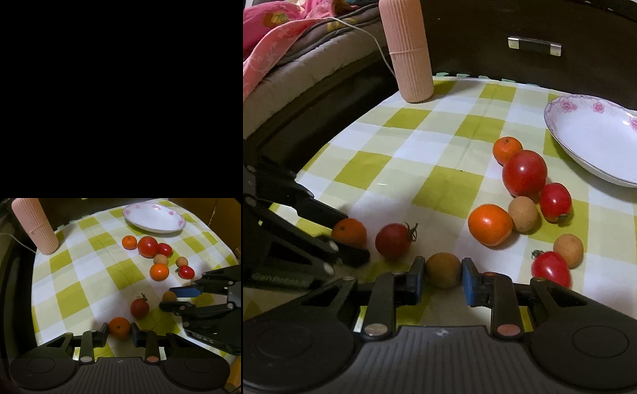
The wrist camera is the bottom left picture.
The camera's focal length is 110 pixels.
Comparing how far the tangerine at (119,329) and the cloth at (84,273) are from the camera, the farther is the cloth.
Comparing how far point (75,341) and the stemmed tomato at (139,307) are from the camera, the farther is the stemmed tomato at (139,307).
Comparing how far point (107,238) and point (150,298) are from the camera, the farther is point (107,238).
Comparing how far point (107,207) and point (185,262) are from the camera, the farther is point (107,207).
